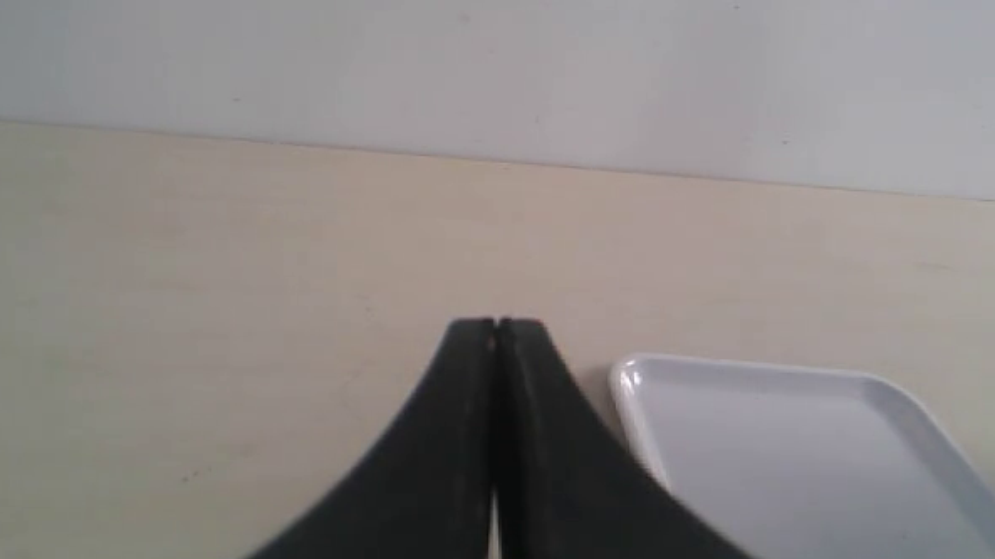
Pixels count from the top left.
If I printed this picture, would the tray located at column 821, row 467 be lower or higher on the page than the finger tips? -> lower
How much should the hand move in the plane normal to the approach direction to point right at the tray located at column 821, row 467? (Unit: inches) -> 6.7 in to the right; 9.1 in down
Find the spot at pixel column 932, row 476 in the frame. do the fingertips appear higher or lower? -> higher
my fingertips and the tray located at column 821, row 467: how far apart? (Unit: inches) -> 15.0 in
